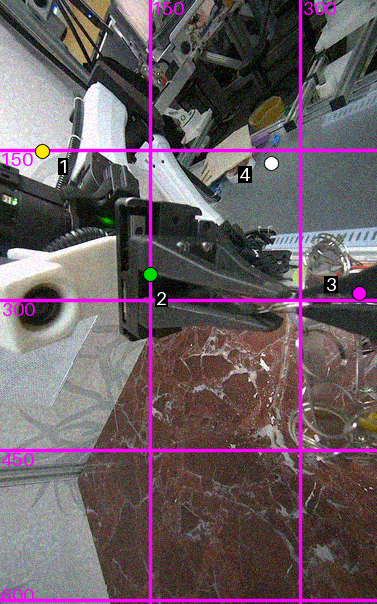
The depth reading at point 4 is 648 millimeters.
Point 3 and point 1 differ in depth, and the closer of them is point 3.
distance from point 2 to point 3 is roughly 107 millimeters
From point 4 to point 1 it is 593 millimeters.
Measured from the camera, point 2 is 141 millimeters away.
